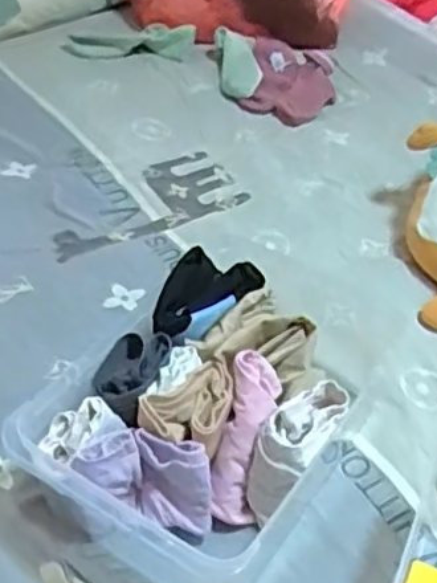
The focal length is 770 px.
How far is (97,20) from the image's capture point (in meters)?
1.328

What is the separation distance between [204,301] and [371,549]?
0.269 metres

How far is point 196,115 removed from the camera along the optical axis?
3.641 feet

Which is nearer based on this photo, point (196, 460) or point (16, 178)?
point (196, 460)

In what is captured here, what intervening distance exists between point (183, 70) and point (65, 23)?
27.8 cm

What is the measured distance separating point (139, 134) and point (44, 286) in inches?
12.39

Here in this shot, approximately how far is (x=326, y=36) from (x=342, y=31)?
29mm

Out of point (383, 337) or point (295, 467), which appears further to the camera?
point (383, 337)

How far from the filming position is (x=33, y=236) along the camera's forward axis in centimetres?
92.8

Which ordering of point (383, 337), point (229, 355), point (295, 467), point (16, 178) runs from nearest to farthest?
point (295, 467), point (229, 355), point (383, 337), point (16, 178)

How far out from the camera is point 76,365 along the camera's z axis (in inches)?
31.47

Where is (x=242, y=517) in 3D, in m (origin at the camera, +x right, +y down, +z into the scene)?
(0.022, 0.200, 0.667)

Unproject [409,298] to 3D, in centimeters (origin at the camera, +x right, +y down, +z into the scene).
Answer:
(22.3, 1.0, 89.7)

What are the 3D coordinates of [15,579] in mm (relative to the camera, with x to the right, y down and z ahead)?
(-170, 241, 627)

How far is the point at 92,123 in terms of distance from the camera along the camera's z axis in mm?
1106

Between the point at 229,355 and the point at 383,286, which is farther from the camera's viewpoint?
the point at 383,286

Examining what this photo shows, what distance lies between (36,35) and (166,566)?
0.932m

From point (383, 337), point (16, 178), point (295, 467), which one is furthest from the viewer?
point (16, 178)

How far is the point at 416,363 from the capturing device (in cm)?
82.4

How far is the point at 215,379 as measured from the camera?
2.228ft

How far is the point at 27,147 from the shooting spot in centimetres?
105.2

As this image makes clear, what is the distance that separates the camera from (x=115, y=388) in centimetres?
67.0

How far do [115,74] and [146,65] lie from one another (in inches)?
1.93
